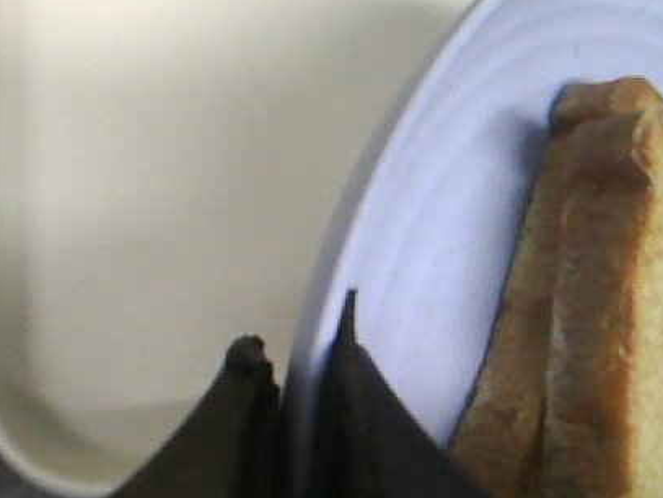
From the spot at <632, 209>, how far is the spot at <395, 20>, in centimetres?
16.6 centimetres
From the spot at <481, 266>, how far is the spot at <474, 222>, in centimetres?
1.0 centimetres
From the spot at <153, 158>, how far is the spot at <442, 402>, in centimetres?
12.2 centimetres
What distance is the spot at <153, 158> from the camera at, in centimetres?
24.2 centimetres
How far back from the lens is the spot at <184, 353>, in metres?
0.236 metres
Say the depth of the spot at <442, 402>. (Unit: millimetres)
169 millimetres
